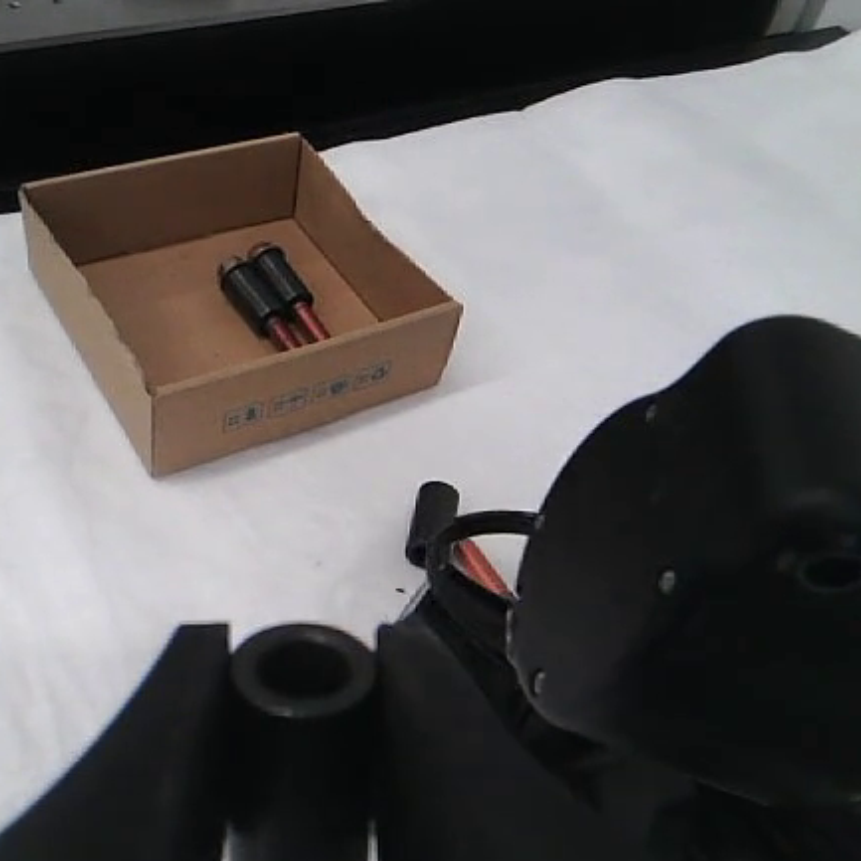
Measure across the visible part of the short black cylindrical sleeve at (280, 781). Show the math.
Physical span ≈ 1.5 cm
Edges: (231, 781), (371, 783)
Span in the image = √((371 − 231)² + (783 − 781)²) = 140 px
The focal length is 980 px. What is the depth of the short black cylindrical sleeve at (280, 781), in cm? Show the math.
Depth = focal length × physical span / span in the image = 980 × 1.5 / 140 = 10.5 cm
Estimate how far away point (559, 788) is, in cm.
8.2
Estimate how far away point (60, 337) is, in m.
0.460
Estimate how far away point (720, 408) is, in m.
0.150
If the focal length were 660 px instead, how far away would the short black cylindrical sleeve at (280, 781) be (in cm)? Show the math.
Depth = focal length × physical span / span in the image = 660 × 1.5 / 140 = 7.1 cm
